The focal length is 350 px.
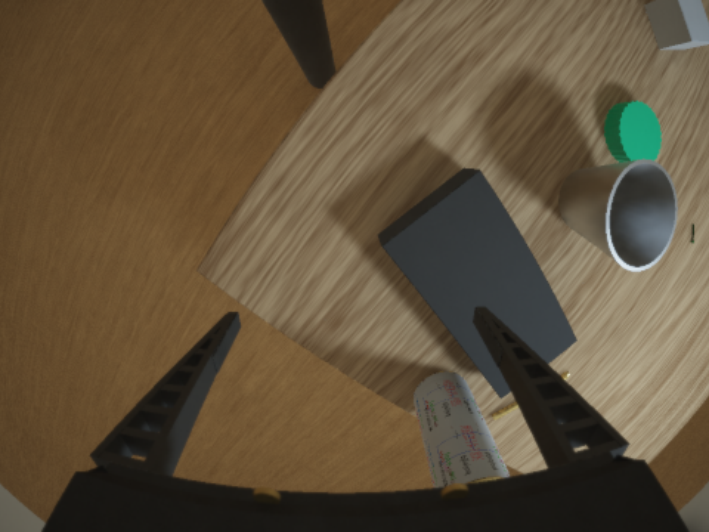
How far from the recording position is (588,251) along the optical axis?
274 mm

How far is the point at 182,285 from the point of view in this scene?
116.7 centimetres

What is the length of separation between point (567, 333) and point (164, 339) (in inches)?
53.63

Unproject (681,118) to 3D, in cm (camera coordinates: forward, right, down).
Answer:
(23.2, 34.0, -15.3)

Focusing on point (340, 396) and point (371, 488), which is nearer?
point (340, 396)

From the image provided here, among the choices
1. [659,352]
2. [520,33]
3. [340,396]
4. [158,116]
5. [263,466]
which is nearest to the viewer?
[520,33]

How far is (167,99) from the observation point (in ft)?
3.209

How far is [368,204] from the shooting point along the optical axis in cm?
26.3

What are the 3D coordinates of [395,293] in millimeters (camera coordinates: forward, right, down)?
(283, 33, 22)

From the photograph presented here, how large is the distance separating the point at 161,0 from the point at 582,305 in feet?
4.720

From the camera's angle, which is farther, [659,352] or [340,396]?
[340,396]

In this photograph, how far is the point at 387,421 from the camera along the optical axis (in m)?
1.340

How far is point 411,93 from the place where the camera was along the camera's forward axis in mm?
238

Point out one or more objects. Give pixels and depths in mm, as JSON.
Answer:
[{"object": "box", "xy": [477, 269], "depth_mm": 238}, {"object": "cup", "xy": [631, 210], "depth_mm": 228}, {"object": "can", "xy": [455, 432], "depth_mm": 227}, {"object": "block", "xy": [672, 31], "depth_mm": 182}, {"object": "cap", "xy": [632, 132], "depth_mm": 220}]

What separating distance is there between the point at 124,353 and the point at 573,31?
1665mm

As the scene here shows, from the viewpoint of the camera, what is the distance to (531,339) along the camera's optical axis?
25.6 cm

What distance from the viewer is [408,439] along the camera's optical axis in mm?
1373

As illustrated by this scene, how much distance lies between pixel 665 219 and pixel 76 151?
1.589 metres
